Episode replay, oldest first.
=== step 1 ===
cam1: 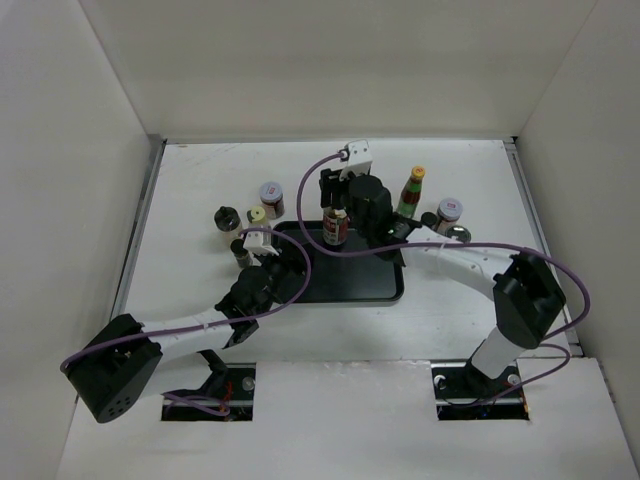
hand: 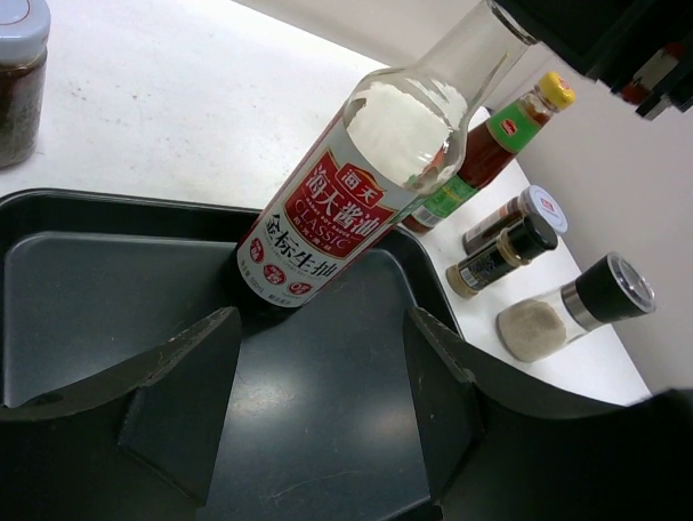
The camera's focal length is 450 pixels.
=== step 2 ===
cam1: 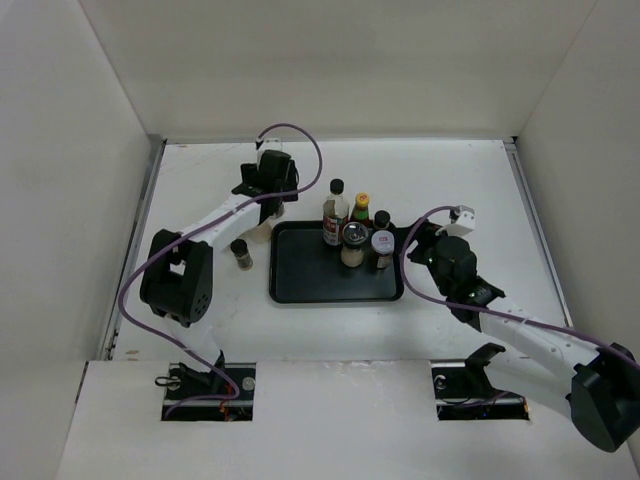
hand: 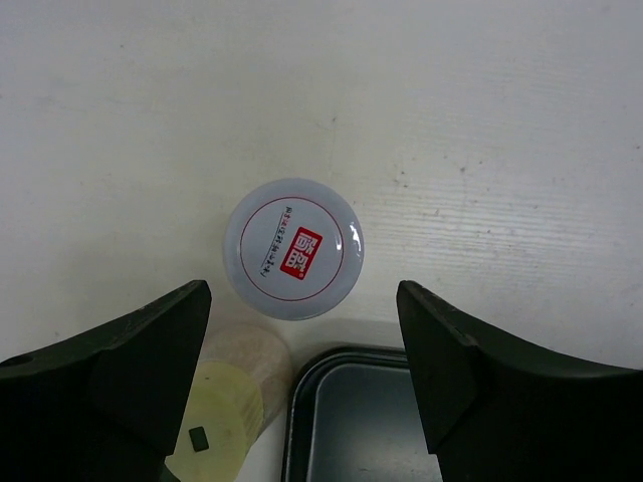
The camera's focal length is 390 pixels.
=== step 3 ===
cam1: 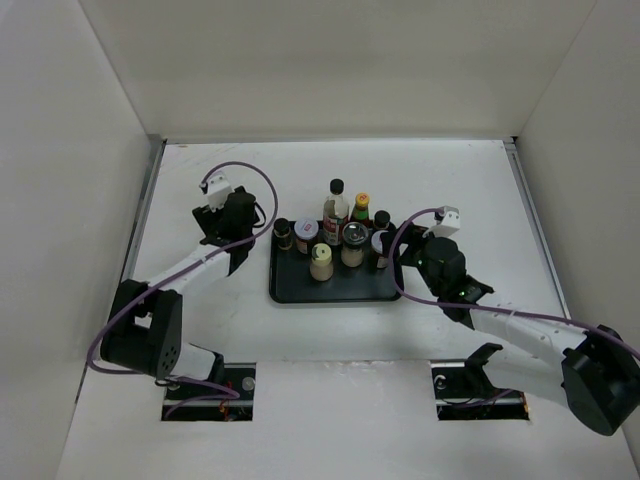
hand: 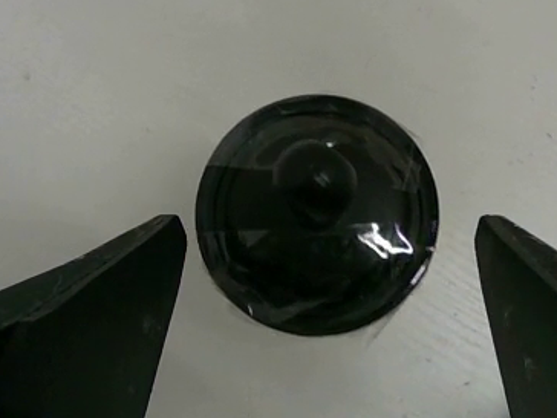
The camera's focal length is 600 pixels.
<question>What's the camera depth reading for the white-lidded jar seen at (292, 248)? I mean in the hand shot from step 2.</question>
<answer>around 16.7 centimetres</answer>
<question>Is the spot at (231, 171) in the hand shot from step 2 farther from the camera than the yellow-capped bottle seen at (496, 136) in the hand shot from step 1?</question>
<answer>no</answer>
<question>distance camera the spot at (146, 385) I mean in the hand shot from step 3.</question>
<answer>around 13.3 centimetres</answer>
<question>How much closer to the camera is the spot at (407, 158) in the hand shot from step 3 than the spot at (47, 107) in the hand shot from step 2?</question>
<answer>12.4 centimetres</answer>
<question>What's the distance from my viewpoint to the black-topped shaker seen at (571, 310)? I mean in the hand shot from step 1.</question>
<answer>around 42.4 centimetres</answer>
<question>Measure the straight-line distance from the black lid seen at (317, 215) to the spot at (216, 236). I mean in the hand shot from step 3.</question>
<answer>around 3.8 centimetres</answer>
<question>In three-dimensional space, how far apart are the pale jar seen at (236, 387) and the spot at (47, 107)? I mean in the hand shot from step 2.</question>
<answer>around 24.7 centimetres</answer>
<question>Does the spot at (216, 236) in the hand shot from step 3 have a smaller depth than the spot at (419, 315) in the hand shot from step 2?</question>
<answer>no</answer>
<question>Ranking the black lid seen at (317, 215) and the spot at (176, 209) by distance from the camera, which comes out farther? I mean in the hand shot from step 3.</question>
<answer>the spot at (176, 209)</answer>
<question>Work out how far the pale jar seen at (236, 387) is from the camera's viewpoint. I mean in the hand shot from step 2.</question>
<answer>around 16.8 centimetres</answer>
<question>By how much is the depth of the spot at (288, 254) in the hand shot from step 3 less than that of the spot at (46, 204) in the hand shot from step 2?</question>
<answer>12.5 centimetres</answer>
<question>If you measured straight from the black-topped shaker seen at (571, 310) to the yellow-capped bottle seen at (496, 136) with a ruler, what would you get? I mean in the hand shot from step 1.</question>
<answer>around 17.8 centimetres</answer>
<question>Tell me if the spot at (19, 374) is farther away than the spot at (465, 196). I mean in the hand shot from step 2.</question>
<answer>no</answer>
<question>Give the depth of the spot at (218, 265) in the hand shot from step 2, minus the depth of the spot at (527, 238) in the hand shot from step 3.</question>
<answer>14.6 centimetres</answer>
